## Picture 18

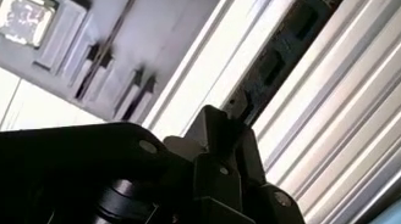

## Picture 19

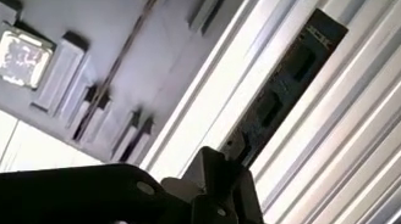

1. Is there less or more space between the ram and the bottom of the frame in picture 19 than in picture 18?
less
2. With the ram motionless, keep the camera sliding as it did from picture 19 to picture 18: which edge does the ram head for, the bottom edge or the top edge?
the top edge
